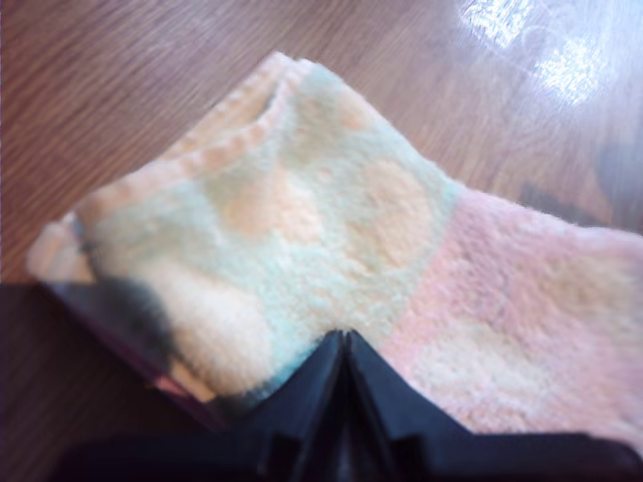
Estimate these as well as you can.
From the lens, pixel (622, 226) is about 233 mm away.
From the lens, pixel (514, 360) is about 156 mm away.
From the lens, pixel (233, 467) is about 54 mm away.
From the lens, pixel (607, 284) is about 176 mm away.
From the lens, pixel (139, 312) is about 116 mm away.
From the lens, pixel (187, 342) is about 117 mm away.
